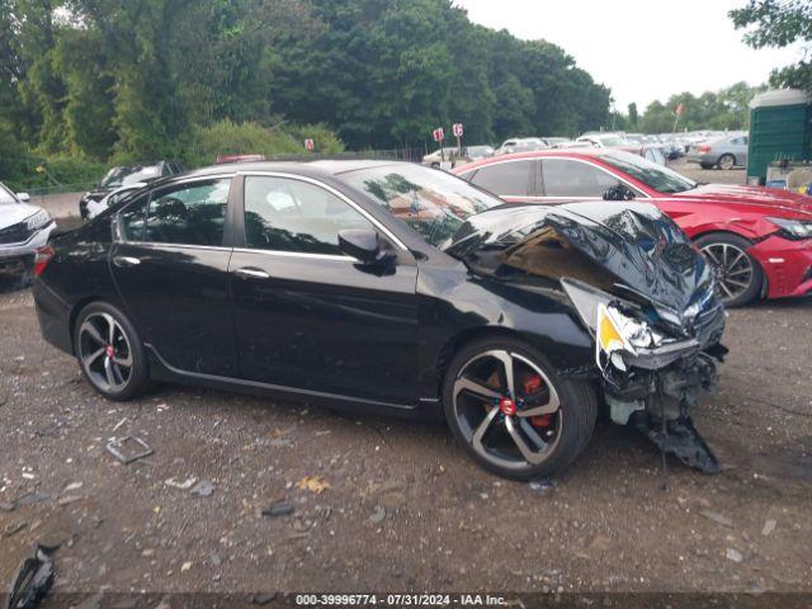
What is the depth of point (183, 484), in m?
3.766
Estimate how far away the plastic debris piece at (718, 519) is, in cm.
314.8
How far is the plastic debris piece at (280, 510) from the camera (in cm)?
344.7
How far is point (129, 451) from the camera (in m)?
4.203
